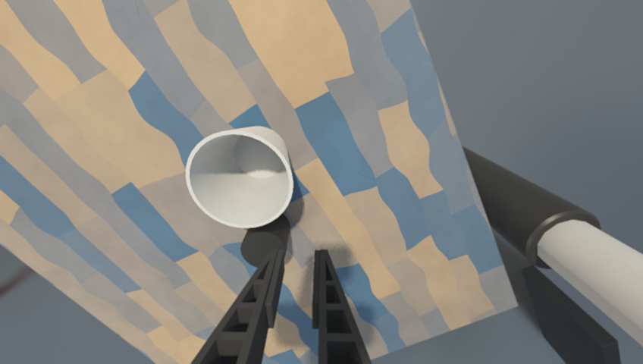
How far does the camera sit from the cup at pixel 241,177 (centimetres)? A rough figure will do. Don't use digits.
twenty-nine centimetres

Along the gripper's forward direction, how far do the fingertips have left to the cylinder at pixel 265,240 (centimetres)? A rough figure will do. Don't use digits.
thirteen centimetres

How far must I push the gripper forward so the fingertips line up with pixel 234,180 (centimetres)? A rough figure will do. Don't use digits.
fifteen centimetres

